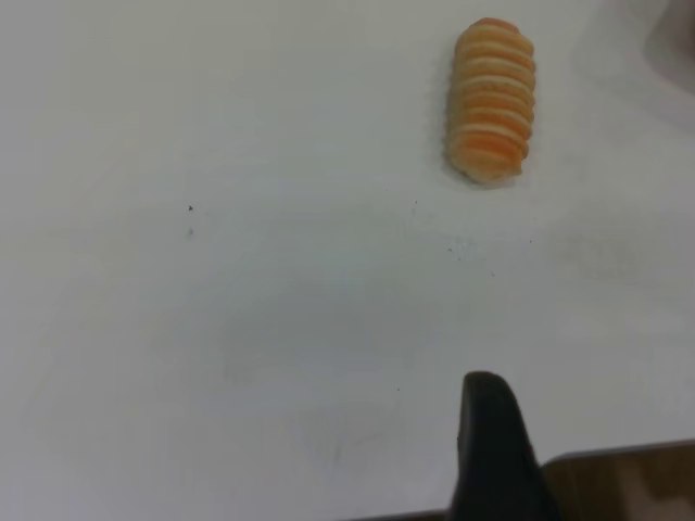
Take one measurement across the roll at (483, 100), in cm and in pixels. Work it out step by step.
True span: about 6.7 cm
Opposite edges: (447, 96), (535, 107)
Span in the image = sqrt((535 - 447)^2 + (107 - 96)^2) = 89 px
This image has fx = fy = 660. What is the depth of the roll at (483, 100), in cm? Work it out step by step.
Depth = focal length * true span / span in the image = 660 * 6.7 / 89 = 49.7 cm
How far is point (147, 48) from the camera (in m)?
0.57
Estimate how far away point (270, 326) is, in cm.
46.0
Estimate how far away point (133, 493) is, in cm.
41.1
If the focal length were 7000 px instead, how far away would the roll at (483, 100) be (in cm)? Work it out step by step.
Depth = focal length * true span / span in the image = 7000 * 6.7 / 89 = 527.0 cm
